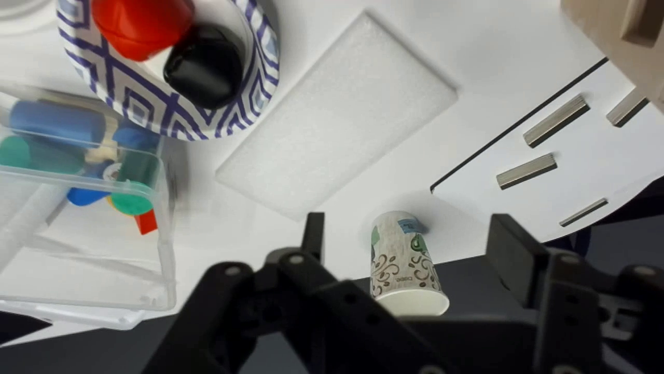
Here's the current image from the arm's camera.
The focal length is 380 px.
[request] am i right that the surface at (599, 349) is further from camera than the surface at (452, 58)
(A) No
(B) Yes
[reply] A
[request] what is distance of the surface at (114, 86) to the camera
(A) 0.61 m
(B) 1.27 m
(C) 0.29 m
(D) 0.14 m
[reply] C
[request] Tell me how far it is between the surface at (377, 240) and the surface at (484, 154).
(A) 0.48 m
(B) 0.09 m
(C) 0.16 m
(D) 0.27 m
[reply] C
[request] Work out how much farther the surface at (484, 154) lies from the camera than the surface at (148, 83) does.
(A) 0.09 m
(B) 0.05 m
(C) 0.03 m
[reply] A
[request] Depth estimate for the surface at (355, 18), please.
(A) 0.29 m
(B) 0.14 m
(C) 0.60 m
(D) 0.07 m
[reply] A
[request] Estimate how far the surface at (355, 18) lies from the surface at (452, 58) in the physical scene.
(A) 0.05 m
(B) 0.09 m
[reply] B
